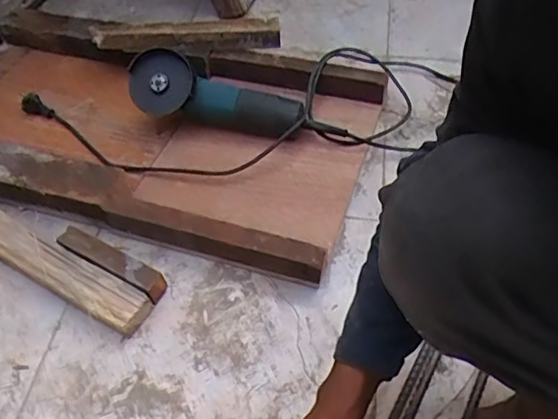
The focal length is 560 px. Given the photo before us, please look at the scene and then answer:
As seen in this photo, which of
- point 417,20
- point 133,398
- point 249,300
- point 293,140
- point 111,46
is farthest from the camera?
point 417,20

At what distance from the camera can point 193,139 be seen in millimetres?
883

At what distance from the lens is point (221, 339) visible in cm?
69.6

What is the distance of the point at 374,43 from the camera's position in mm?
1091

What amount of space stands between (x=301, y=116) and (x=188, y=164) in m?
0.189

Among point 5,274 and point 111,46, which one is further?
point 111,46

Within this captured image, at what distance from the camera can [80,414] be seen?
25.09 inches

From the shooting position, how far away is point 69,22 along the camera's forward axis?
101.0 centimetres

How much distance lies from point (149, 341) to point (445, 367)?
0.357 m

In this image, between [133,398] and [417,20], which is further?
[417,20]

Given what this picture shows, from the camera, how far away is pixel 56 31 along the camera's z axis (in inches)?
39.02

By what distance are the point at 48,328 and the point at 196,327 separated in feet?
0.609

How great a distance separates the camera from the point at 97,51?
3.245 ft

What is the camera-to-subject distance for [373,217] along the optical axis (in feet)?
2.656

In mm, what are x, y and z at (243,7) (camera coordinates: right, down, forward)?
(-70, -404, 1127)

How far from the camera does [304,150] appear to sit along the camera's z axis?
0.878 m

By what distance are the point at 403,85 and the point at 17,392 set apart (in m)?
0.744

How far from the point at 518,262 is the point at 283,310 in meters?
0.432

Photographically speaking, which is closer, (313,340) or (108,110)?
(313,340)

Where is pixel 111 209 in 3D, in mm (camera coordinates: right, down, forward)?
(-233, -1, 782)

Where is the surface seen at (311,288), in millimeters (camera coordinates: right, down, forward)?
(43, 103, 735)

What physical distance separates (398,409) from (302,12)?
83.7 cm

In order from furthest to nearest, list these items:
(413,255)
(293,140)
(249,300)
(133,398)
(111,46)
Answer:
1. (111,46)
2. (293,140)
3. (249,300)
4. (133,398)
5. (413,255)
